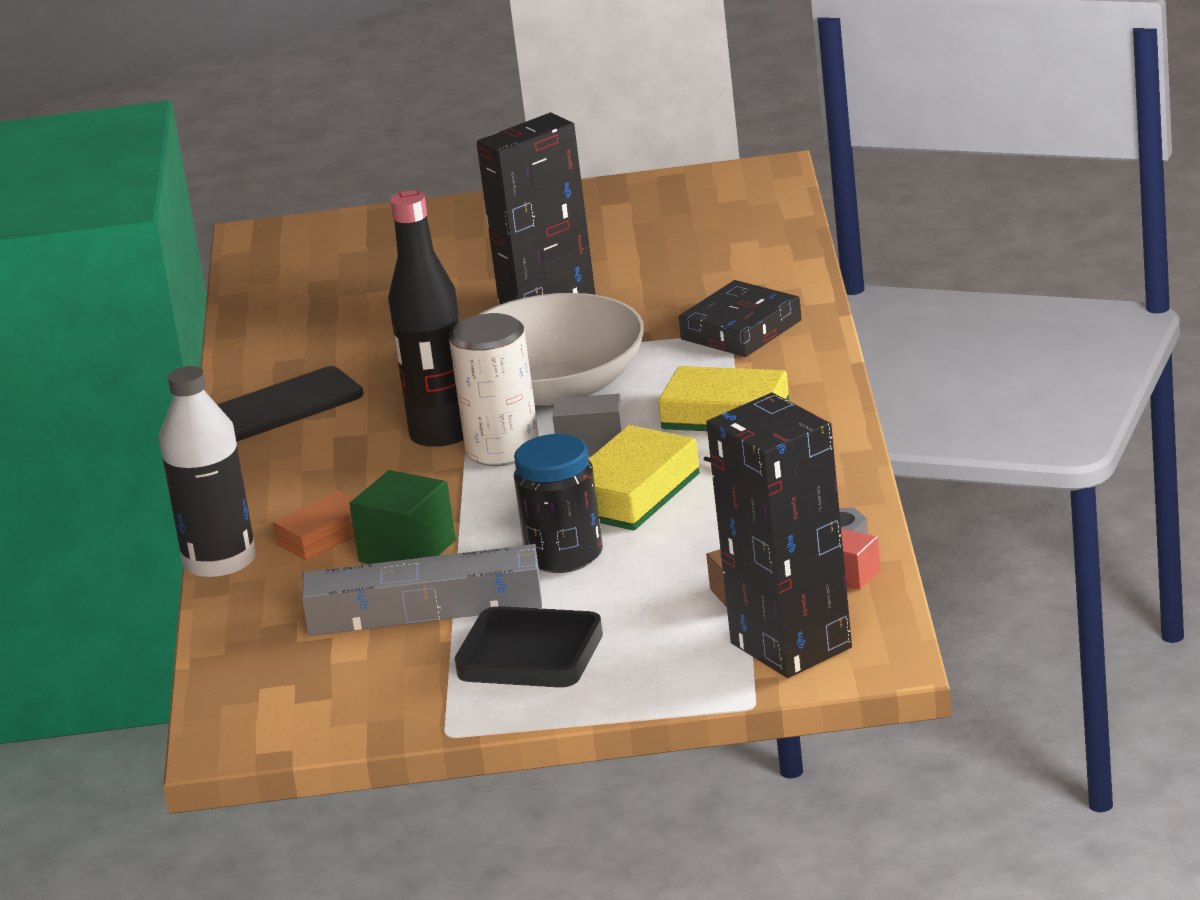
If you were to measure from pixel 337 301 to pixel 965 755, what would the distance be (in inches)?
47.95

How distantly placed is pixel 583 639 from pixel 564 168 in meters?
0.62

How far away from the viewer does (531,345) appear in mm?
3468

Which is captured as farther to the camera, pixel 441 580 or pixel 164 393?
pixel 164 393

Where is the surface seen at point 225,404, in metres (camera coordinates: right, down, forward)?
(-0.345, -0.042, 3.445)

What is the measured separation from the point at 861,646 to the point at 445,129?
348.9cm

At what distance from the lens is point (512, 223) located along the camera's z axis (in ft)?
11.35

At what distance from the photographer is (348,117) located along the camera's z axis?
21.145 feet

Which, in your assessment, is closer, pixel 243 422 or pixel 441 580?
pixel 441 580

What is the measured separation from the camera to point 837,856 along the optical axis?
4337mm

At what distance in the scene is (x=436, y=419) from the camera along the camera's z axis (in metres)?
3.33

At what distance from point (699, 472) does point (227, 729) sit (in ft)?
1.69

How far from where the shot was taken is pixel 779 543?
113.29 inches

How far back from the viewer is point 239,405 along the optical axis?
344.0 cm

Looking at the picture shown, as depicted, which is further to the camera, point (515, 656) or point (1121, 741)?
point (1121, 741)

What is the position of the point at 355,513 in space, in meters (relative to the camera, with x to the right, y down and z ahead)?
(-0.206, 0.053, 3.148)

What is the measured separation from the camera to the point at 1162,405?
14.780ft
